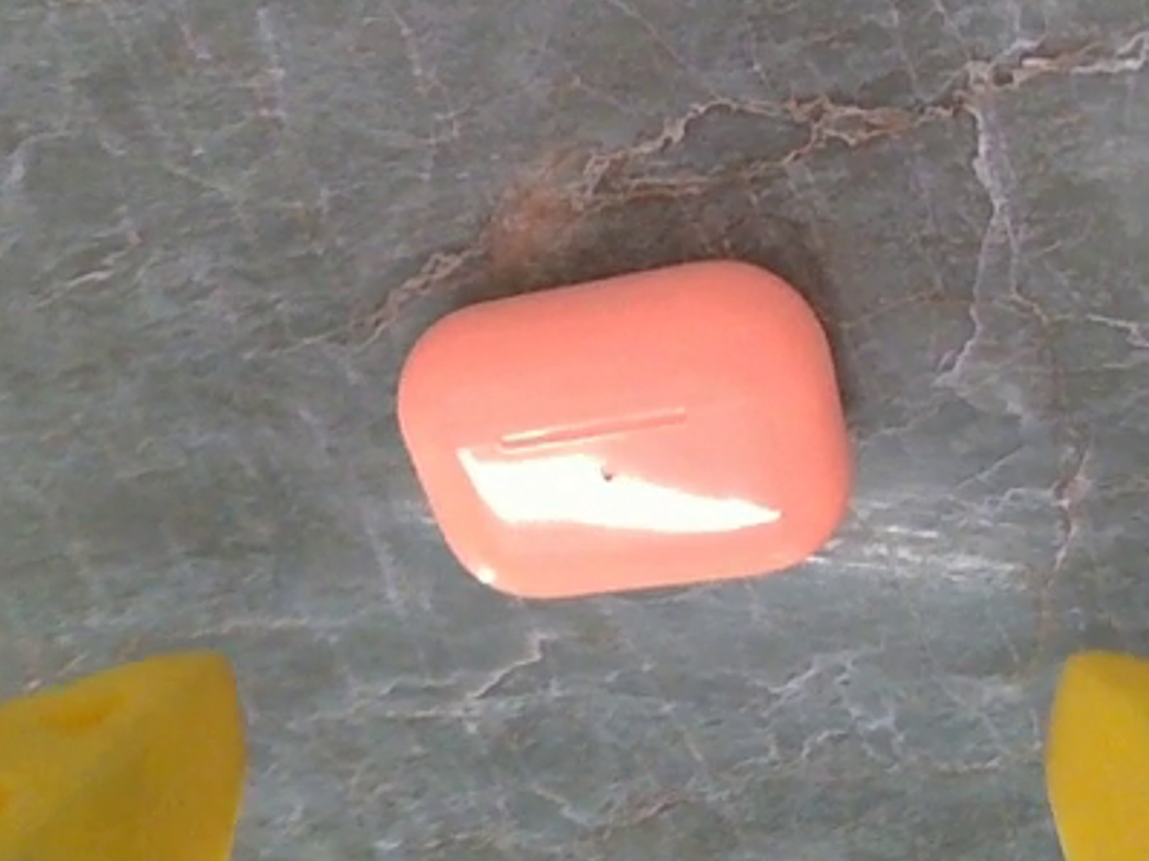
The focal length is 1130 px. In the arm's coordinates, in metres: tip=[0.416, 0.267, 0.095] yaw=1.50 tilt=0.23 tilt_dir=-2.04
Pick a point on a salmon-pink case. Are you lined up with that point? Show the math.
Salmon-pink case: pixel (625, 434)
Going straight down, the gripper lands at: (734, 410)
Offset right in the picture ≈ -0.015 m
Offset up in the picture ≈ -0.005 m
Picture right, in the arm's axes = (cos(yaw), sin(yaw)) = (cos(1.50), sin(1.50)) = (0.071, 0.997)
Picture up, in the arm's axes = (-sin(yaw), cos(yaw)) = (-0.997, 0.071)
Move = offset right × picture right + offset up × picture up = -0.015 × (0.071, 0.997) + (-0.005) × (-0.997, 0.071) = (0.004, -0.015) m
Goal = tip + move = (0.416, 0.267) + (0.004, -0.015) = (0.420, 0.252) m
Distance to move = √(0.004² + (-0.015)²) = 0.016 m
Lined up (within 0.02 m)? 0.016 < 0.02, so yes
